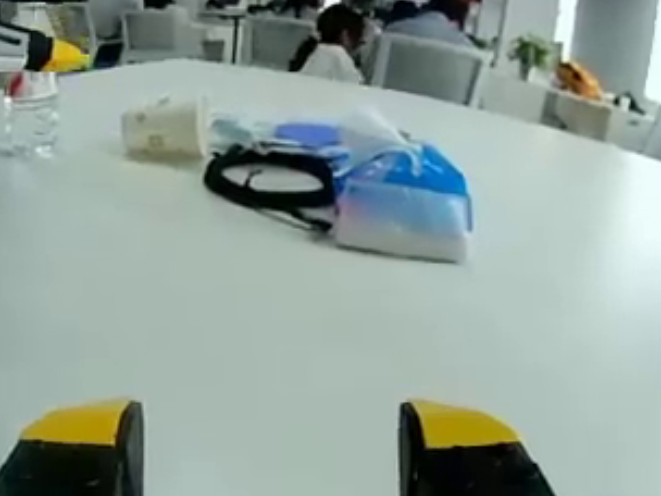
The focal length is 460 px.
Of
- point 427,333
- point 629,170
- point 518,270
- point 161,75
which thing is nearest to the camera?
point 427,333

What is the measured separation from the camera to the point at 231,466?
163mm

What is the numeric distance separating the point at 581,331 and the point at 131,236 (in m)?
0.324

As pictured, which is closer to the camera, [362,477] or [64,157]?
[362,477]

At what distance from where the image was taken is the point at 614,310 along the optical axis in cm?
31.5

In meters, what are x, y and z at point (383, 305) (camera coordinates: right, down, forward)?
(0.034, 0.036, 0.284)

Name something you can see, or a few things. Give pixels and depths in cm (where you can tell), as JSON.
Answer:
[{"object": "clear water bottle", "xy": [29, 112]}, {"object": "large white table", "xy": [242, 325], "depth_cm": 24.5}, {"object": "coiled black cable", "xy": [268, 183]}, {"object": "pale paper cup", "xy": [161, 131], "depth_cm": 42.5}]

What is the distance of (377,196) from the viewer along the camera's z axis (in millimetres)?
331

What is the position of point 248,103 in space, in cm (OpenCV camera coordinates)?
(-13.9, -25.2, 76.7)

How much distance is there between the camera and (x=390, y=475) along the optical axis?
0.172 metres

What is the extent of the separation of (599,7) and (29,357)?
6228mm

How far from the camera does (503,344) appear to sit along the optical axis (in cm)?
26.2

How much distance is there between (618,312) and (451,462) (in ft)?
1.004

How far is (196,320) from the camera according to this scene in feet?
0.787

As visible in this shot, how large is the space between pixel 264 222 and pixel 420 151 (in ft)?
0.443

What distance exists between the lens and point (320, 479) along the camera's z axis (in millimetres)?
166

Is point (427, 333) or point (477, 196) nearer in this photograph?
point (427, 333)

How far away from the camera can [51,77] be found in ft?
1.264
